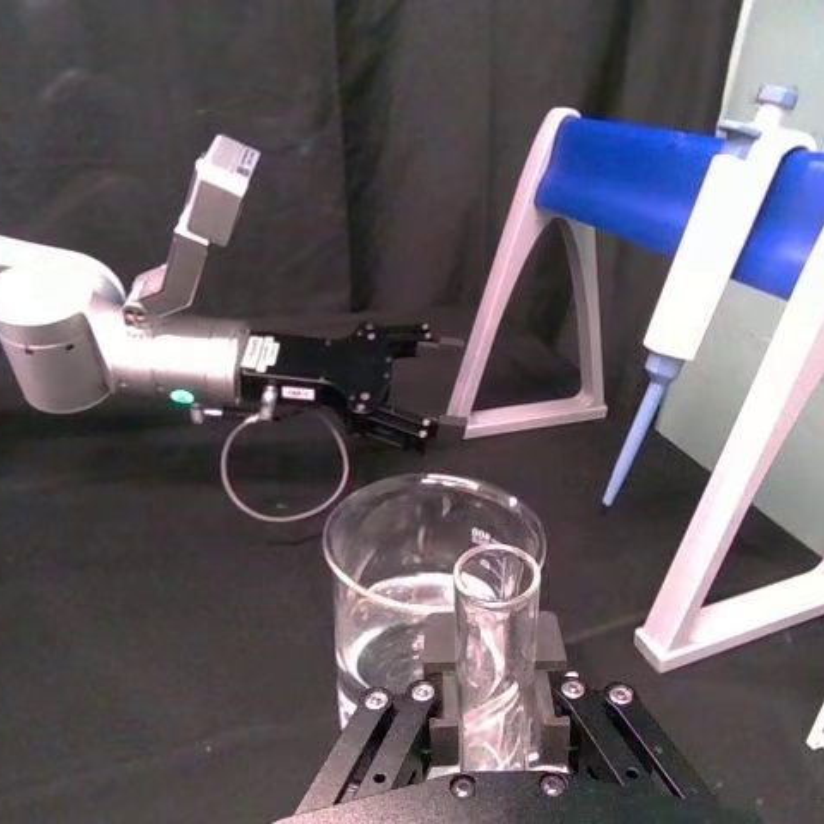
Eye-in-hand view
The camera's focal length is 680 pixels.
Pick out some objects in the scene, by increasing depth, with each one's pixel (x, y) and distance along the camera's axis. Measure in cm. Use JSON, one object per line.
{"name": "blue and white pipette", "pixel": [739, 179], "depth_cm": 33.0}
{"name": "clear glass beaker", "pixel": [392, 548], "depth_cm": 33.1}

